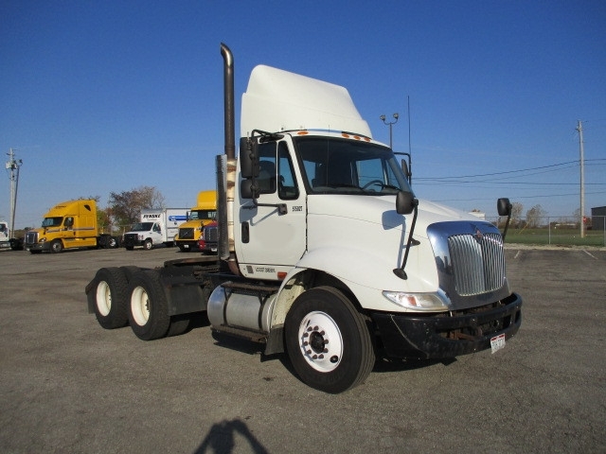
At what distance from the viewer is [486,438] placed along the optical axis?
3.88 meters

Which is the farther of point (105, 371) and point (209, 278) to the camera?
point (209, 278)

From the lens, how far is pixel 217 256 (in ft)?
24.0

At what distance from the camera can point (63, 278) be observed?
16578 mm

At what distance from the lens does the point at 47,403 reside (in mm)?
4777

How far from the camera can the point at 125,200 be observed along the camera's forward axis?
244ft

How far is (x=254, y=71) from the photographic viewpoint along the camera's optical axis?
633cm

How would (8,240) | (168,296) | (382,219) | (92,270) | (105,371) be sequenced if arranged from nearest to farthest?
(382,219)
(105,371)
(168,296)
(92,270)
(8,240)

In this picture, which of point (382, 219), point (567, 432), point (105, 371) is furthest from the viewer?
point (105, 371)

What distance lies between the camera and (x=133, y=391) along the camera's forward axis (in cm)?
510

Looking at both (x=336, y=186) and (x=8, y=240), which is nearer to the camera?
(x=336, y=186)

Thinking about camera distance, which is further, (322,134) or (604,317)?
(604,317)

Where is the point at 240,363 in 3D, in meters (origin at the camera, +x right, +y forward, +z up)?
(-0.76, 6.04, -1.67)

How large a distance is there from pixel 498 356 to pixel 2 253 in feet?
134

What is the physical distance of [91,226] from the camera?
37.3 m

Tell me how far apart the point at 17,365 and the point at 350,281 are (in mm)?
4372

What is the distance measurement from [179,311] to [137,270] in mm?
1274

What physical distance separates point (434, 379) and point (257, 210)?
2.80 meters

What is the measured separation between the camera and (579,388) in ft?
16.2

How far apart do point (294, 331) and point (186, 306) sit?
8.49ft

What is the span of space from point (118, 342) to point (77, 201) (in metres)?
32.8

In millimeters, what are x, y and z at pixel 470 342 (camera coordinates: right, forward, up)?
(1530, 4523, -1062)

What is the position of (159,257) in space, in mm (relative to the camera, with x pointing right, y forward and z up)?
(-7656, 26375, -1642)
